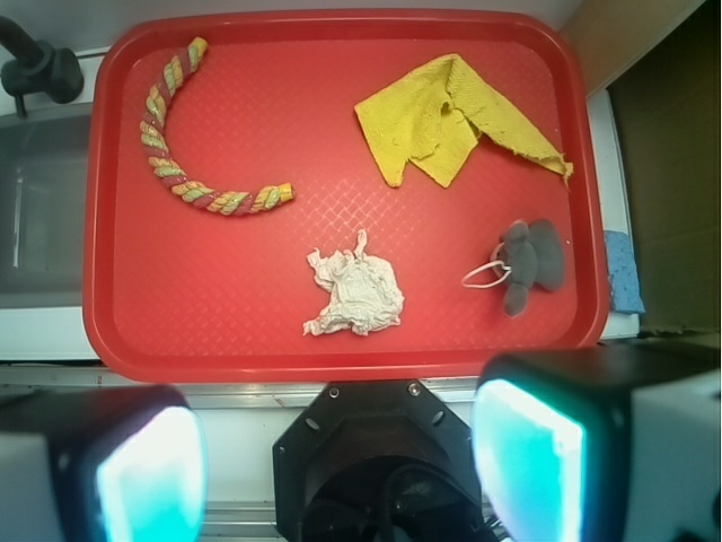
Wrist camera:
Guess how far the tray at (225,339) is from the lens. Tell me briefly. Roughly 29.4 cm from the viewpoint.
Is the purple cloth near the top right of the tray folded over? The cloth near the top right of the tray is yellow, not purple, and it does look partly folded over.
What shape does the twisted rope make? The rope is bent into a curve, like a letter C or a loose L.
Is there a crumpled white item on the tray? Yes, a crumpled white item is lying on the tray.
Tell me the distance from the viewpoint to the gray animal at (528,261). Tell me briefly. Roughly 26.3 cm from the viewpoint.
